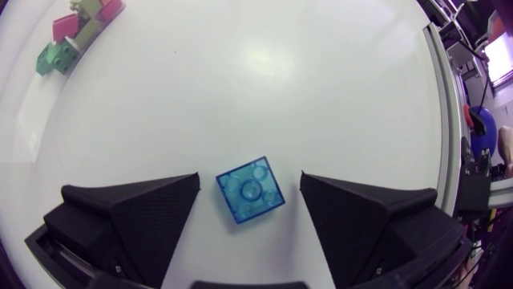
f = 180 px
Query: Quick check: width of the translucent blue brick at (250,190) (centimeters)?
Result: Around 3.1 cm
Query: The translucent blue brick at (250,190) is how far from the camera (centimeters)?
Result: Around 10.0 cm
